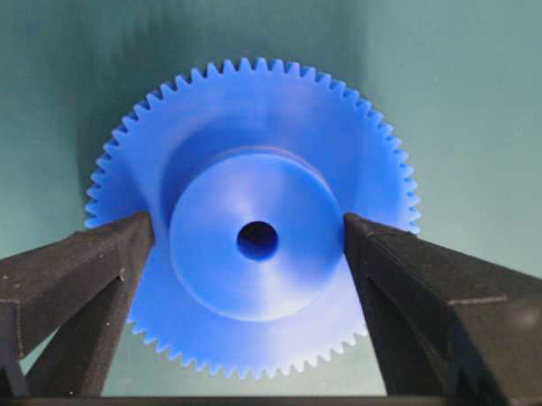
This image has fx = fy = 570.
Estimate the distance from the camera to the surface at <258, 9>.
around 15.0 centimetres
Which is further off, the surface at <110, 255> or the surface at <396, 16>?
the surface at <396, 16>
Please tell me the depth of the surface at <484, 54> as seen from the camera.
around 16.0 centimetres
Please report the distance between the lens and the surface at <257, 133>.
around 14.6 centimetres
How far does the surface at <295, 248> lie from the point of view of this shot?
around 14.7 centimetres
Distance from the surface at <175, 112> to the surface at <396, 16>?
around 6.6 centimetres
